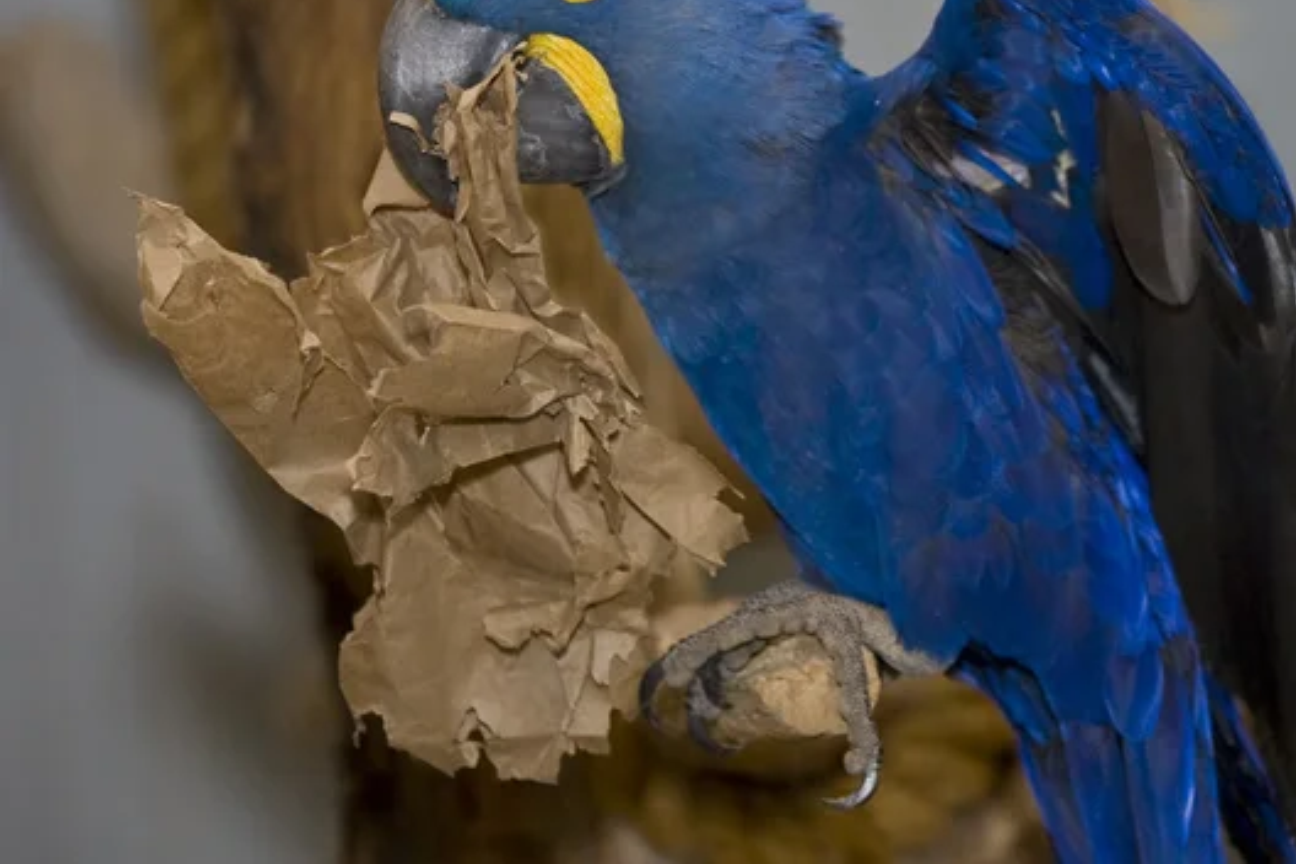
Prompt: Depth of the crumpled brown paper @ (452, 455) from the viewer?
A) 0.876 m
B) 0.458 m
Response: A)

